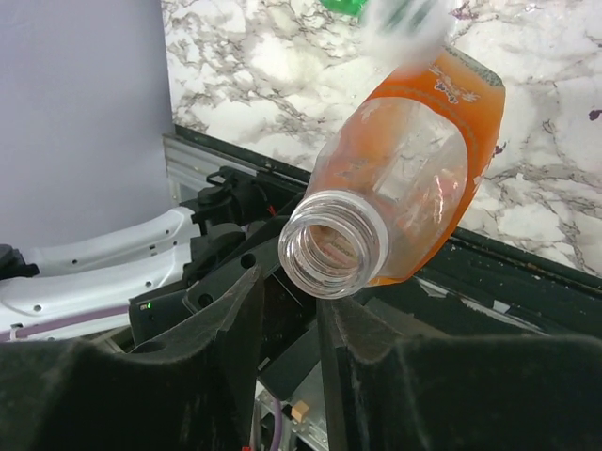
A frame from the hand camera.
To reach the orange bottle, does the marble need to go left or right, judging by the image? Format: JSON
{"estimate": "right"}
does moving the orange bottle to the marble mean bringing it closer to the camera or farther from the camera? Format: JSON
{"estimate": "farther"}
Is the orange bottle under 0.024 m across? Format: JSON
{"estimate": false}
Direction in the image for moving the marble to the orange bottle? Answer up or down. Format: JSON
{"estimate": "down"}
